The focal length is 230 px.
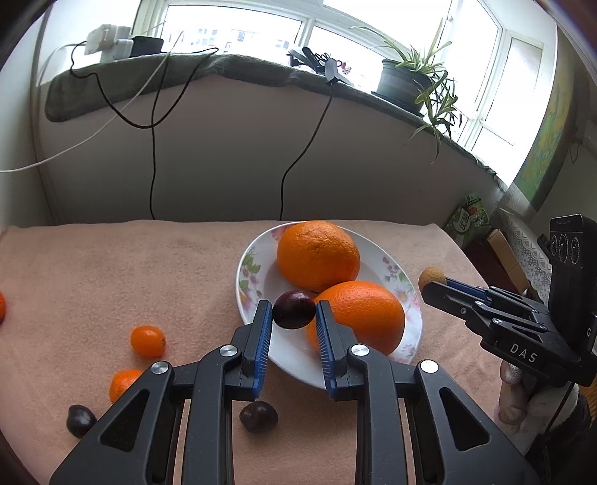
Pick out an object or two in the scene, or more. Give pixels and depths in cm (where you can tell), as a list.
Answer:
- cloth (112, 269): 17.0 cm
- floral plate (258, 295)
- dark plum (294, 310): 11.5 cm

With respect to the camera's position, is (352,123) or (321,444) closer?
(321,444)

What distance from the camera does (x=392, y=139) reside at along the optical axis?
417 millimetres

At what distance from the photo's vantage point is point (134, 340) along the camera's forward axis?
124 mm

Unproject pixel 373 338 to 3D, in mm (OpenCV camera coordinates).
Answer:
(52, 60, 138)

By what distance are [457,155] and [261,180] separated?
56.6 cm

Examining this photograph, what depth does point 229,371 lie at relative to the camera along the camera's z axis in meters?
0.072

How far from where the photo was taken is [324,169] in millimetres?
421

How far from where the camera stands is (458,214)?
69.4cm

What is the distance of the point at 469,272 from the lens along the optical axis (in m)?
0.341

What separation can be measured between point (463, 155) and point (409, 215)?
269 mm

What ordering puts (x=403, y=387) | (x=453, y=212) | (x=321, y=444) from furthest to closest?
1. (x=453, y=212)
2. (x=321, y=444)
3. (x=403, y=387)

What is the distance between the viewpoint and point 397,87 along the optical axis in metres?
0.398

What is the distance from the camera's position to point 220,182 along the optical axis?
0.368 metres

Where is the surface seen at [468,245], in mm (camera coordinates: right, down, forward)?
(646, -11, 676)

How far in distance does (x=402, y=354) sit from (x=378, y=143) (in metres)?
0.405

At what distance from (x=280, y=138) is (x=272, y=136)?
15 millimetres

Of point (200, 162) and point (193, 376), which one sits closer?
point (193, 376)
